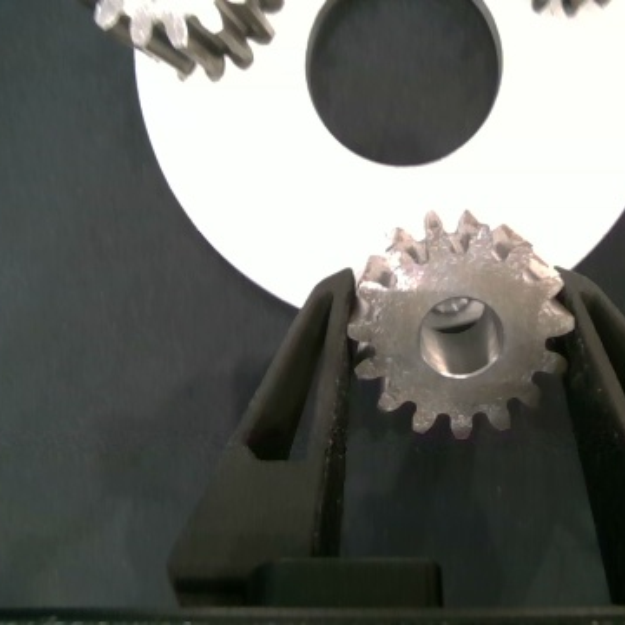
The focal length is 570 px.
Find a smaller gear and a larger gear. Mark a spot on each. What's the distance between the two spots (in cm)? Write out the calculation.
Smaller gear: at (188, 35), depth ≈ 11.1 cm
Larger gear: at (447, 372), depth ≈ 10.3 cm
Offset in the image plane ≈ 8.3 cm
Depth offset = 11.1 - 10.3 = 0.8 cm
Total distance = √(offset in the image plane² + depth offset²) = √(8.3² + 0.8²) = 8.3 cm
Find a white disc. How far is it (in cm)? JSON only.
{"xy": [296, 207], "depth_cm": 15.0}
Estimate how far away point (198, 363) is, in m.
0.165
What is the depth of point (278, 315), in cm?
16.2
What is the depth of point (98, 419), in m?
0.169
